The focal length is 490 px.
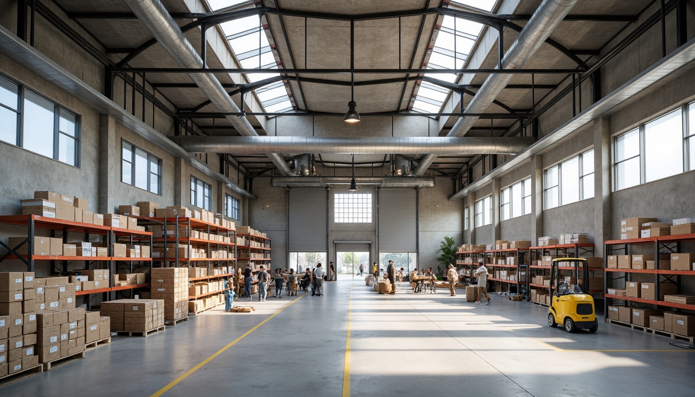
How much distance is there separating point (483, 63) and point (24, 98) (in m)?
14.0

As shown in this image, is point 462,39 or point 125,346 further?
point 462,39

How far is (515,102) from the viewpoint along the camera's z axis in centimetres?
2307

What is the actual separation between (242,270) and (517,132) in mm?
17960

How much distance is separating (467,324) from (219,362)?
27.0 ft

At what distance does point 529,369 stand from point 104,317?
9.31 metres

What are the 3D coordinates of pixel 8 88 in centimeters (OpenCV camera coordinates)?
(-805, -260, 1166)

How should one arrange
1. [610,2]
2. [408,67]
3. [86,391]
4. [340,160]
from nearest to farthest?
1. [86,391]
2. [610,2]
3. [408,67]
4. [340,160]

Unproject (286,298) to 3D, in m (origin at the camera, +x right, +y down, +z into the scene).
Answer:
(-3.09, 5.11, 24.90)

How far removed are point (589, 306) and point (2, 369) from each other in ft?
42.0

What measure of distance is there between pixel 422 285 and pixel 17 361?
77.6 ft

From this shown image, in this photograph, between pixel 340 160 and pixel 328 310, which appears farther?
pixel 340 160

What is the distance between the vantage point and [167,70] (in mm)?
13961

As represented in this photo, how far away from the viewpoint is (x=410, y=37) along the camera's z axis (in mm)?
16954

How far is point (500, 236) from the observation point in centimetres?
3082

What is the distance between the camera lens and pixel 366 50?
59.2ft

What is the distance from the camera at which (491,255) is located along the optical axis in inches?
1238

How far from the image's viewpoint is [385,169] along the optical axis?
3979cm

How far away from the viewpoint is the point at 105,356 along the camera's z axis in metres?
10.1

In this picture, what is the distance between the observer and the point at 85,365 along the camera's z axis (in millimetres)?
9235

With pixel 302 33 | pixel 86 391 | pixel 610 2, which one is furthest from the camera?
pixel 302 33

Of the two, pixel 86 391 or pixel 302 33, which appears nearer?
pixel 86 391

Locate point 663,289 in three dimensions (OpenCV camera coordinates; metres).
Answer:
(8.44, 2.43, 13.00)
